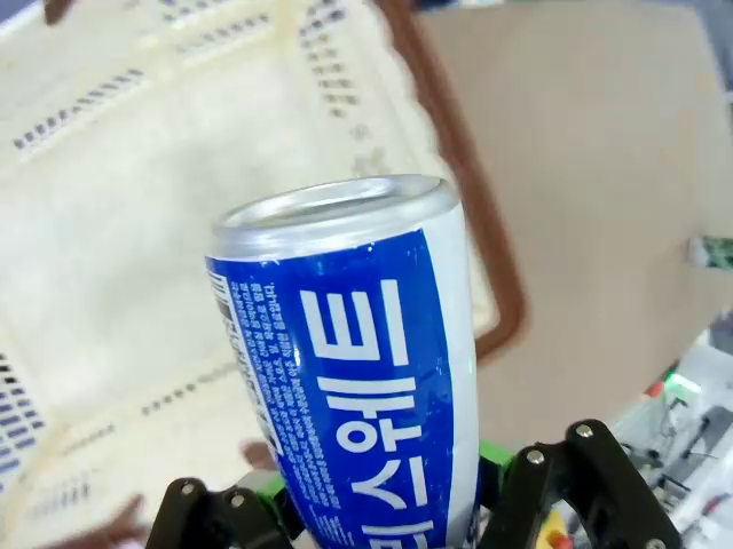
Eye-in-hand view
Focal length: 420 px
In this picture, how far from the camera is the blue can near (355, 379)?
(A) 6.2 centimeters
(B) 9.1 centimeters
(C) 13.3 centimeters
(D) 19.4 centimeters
B
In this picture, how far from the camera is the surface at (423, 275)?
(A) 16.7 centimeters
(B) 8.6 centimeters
B
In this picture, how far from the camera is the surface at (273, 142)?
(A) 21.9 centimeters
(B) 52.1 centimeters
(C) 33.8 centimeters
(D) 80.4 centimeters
C
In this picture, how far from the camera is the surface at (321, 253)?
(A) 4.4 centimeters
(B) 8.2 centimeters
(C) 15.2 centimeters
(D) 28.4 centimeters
B
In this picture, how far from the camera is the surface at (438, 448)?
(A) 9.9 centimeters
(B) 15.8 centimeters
A
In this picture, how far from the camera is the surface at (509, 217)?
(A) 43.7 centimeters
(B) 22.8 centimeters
A
